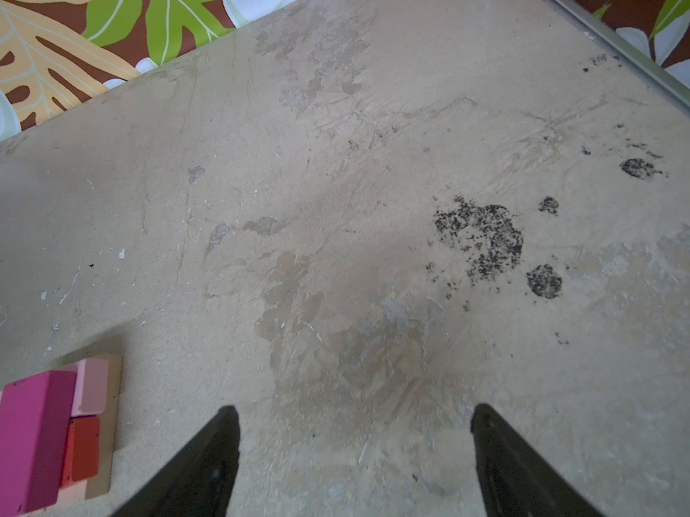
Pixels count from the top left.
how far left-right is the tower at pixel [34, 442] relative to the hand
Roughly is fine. 16 centimetres left.
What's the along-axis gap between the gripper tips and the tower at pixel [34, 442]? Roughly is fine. About 3 centimetres.
